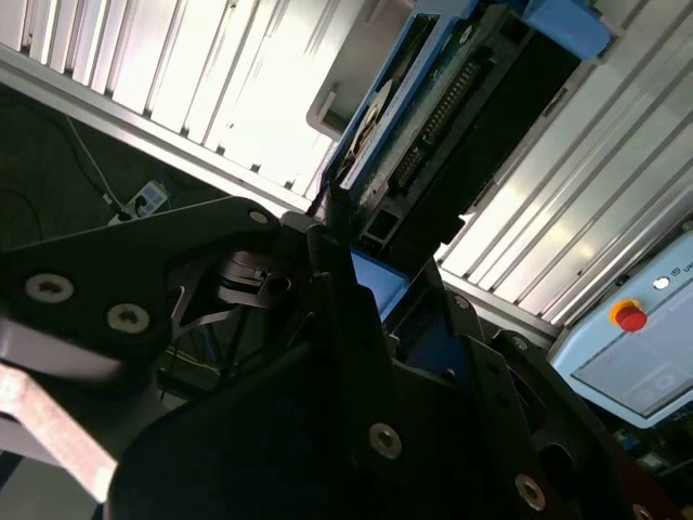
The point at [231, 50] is 0.0 inches above the tabletop.
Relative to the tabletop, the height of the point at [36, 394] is 15.7 inches.
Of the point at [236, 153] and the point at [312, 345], the point at [312, 345] is higher.
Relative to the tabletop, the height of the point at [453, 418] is 15.2 inches.
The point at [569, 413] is 14.7 inches above the tabletop.
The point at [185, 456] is 16.0 inches above the tabletop.
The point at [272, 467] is 16.0 inches above the tabletop.
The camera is 17.5 inches above the tabletop.
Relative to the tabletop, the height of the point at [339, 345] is 15.0 inches.
